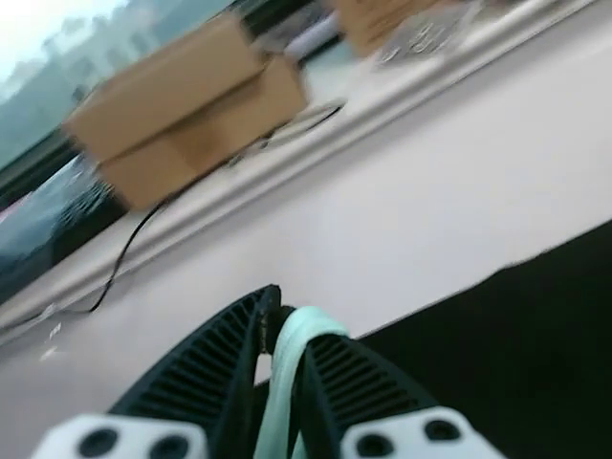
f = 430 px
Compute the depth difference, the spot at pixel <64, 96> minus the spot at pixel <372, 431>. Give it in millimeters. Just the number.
615

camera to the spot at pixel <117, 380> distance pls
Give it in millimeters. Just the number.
404

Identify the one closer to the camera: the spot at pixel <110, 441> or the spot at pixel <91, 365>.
spot at pixel <110, 441>

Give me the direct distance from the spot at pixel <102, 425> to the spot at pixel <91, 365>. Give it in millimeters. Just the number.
379

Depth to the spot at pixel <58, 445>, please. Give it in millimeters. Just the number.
69

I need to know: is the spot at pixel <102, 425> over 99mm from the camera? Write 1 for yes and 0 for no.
0

